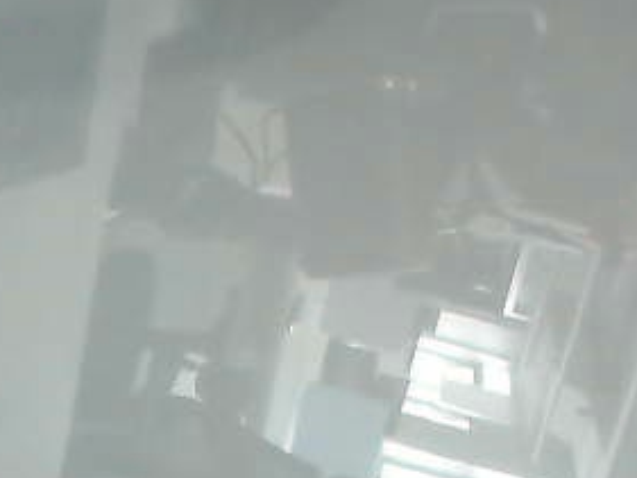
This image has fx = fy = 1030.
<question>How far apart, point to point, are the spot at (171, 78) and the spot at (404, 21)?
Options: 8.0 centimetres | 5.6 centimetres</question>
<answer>8.0 centimetres</answer>
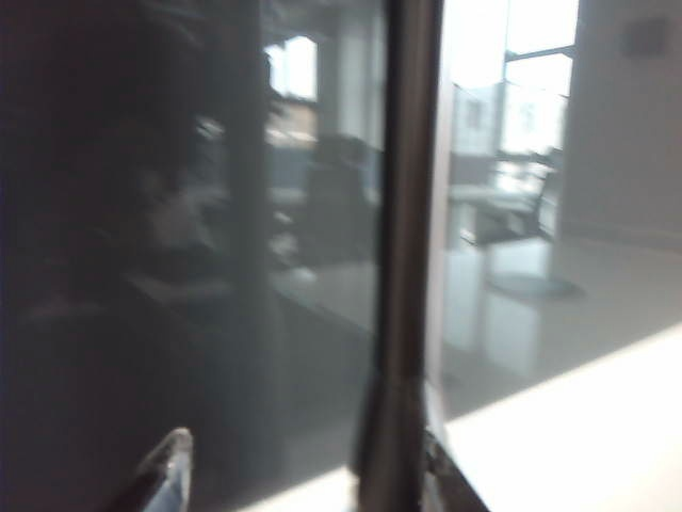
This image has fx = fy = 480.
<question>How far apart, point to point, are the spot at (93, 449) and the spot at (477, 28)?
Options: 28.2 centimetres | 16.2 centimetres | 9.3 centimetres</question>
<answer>28.2 centimetres</answer>
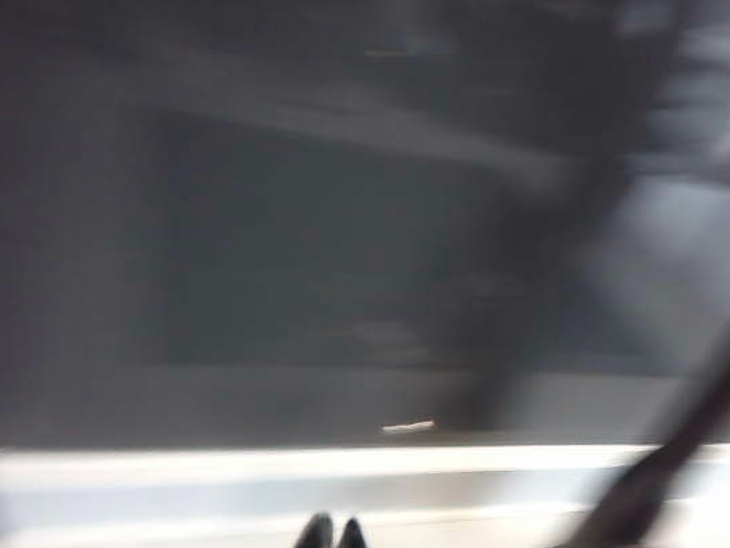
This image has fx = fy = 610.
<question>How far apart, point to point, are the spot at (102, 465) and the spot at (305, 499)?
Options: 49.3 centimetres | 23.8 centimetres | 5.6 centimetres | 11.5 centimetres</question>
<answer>11.5 centimetres</answer>
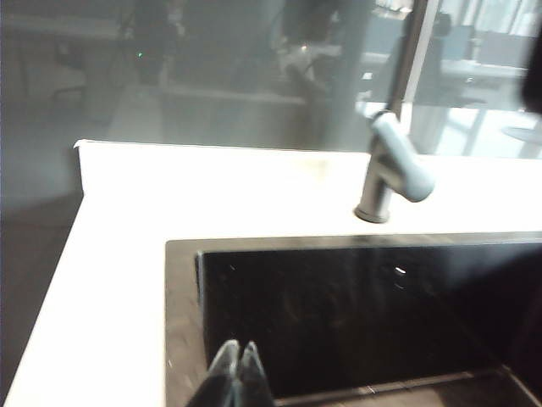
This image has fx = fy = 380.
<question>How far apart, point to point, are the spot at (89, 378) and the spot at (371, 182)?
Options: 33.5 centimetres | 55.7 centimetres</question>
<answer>33.5 centimetres</answer>
